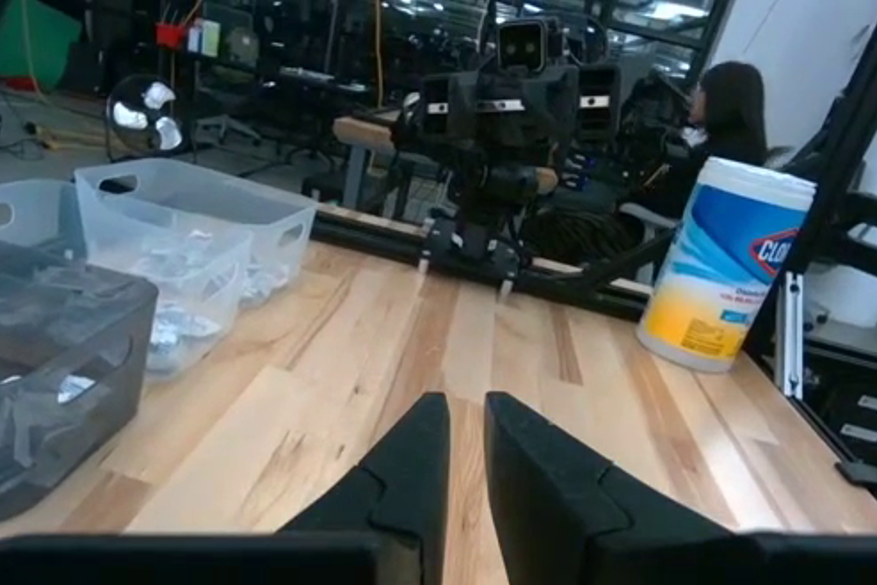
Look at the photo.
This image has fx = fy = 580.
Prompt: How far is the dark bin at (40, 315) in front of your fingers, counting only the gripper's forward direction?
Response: 24.6 centimetres

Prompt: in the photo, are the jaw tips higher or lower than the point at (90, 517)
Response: higher

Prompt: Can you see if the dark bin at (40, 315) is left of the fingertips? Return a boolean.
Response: true

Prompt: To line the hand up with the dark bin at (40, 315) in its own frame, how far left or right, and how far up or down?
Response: left by 25.1 centimetres, down by 6.5 centimetres

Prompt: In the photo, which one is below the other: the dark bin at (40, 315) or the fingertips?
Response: the fingertips

